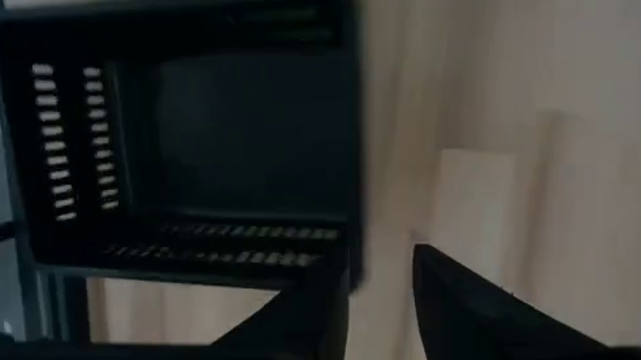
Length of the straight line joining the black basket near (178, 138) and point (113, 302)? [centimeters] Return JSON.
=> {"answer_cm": 13.0}
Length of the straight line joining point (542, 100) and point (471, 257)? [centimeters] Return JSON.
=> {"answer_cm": 9.4}
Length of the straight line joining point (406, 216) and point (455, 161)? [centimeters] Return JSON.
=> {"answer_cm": 4.2}
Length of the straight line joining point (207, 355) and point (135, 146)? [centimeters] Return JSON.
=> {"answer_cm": 26.0}
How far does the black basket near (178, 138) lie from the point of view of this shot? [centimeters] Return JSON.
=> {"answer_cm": 26.4}
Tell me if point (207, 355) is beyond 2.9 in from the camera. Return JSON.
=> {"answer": false}
